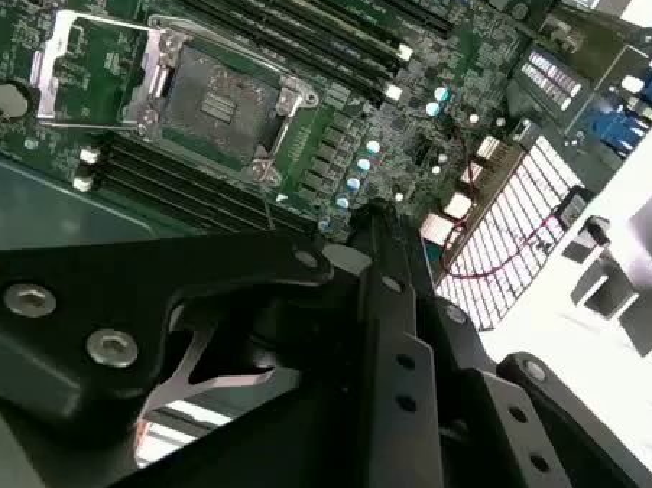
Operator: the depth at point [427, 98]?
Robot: 33.6 cm
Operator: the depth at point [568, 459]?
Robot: 10.3 cm
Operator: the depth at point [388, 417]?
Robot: 7.9 cm
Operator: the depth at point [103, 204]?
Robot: 37.9 cm
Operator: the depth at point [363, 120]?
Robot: 34.5 cm
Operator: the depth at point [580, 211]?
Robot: 20.9 cm
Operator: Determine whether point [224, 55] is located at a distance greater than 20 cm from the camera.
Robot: yes
